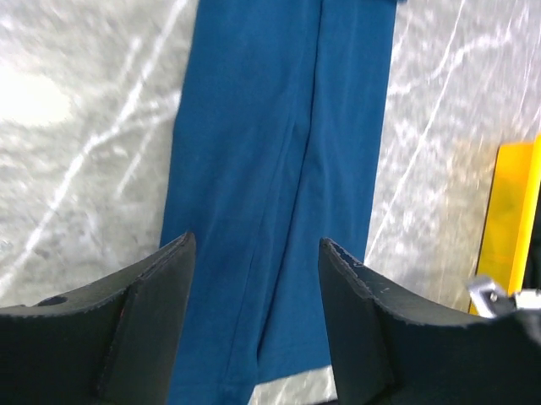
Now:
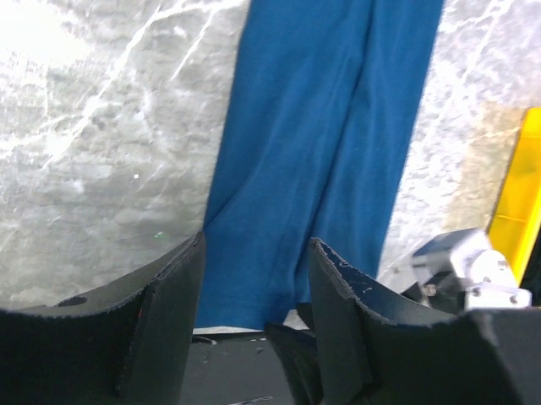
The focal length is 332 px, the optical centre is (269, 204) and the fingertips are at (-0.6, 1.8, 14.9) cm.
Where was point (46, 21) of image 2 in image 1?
out of view
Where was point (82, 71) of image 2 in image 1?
[22, 208]
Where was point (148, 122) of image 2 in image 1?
[95, 242]
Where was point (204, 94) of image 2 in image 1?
[151, 204]
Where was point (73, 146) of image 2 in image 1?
[17, 280]
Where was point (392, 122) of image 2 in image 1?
[350, 181]
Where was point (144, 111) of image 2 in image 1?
[89, 232]
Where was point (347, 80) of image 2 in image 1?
[294, 147]
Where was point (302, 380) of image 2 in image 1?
out of view
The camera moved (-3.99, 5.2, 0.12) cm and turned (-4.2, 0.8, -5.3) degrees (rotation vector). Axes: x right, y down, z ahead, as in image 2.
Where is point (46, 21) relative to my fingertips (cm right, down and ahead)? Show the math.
Match in image 1: out of view, so can't triangulate
Estimated depth: about 17.7 cm
Right of the camera: about -12.0 cm
Down from the camera: about -9.9 cm
Offset = (right, down, depth) - fingertips = (-12.0, -9.9, 17.7) - (-0.6, 1.8, 14.9) = (-11.4, -11.7, 2.8) cm
Would closing now pinch that exact spot? no
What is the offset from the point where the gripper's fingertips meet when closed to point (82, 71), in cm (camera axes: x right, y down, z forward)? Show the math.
Match in image 1: (22, 208)
Lens distortion: small
Without the rotation = (22, 208) rotated by (4.2, -0.8, 5.3) degrees = (15, 160)
Shift in y = 160 - 71 = 89 px
Pixels from centre = 160 - 204 = -44 px
Depth = (focal length * move down - pixels from centre * move ahead) / shift = (332 * 5.2 - (-44) * 0.12) / 89 = (1726.4 - (-5.28)) / 89 = 1731.68 / 89 = 19.5 cm
Right of the camera: about -11.1 cm
Down from the camera: about -8.0 cm
Offset = (right, down, depth) - fingertips = (-11.1, -8.0, 19.5) - (-0.6, 1.8, 14.9) = (-10.5, -9.8, 4.6) cm
Would closing now pinch that exact spot? no
